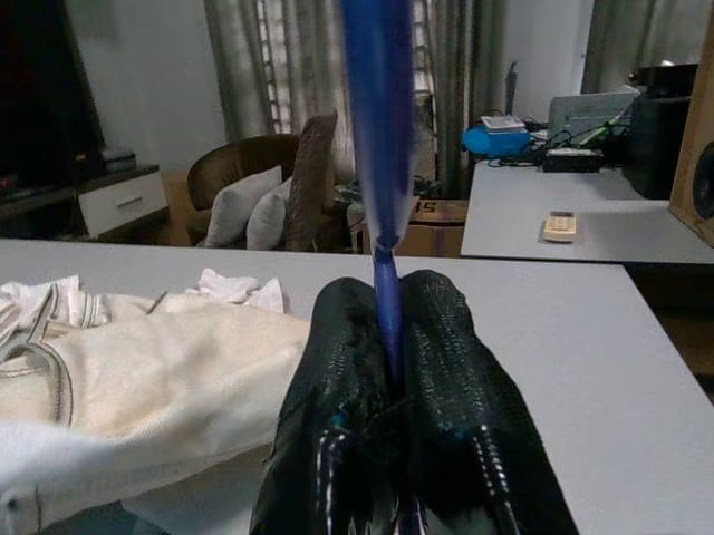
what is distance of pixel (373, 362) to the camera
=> It's about 69 millimeters away.
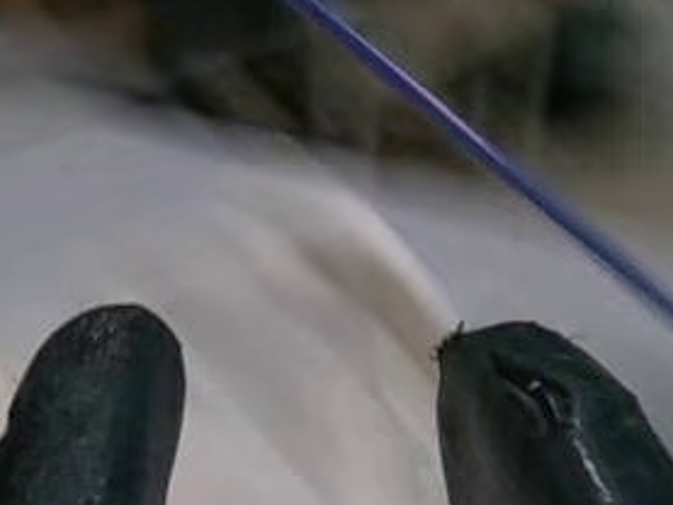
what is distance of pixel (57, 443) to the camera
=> It's about 69 millimeters away.
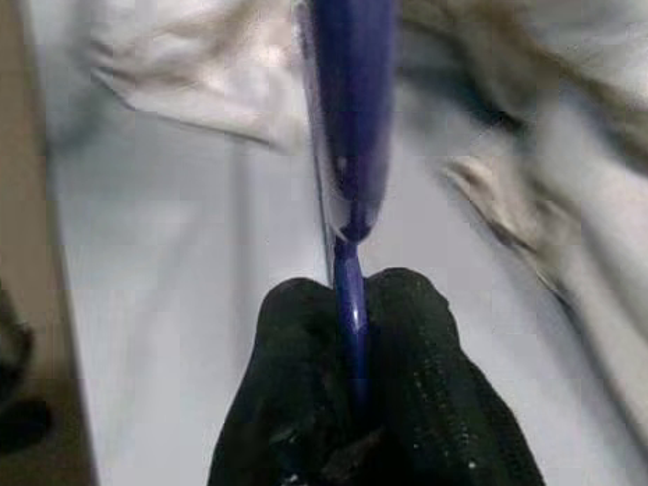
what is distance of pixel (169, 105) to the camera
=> It's about 230 millimeters away.
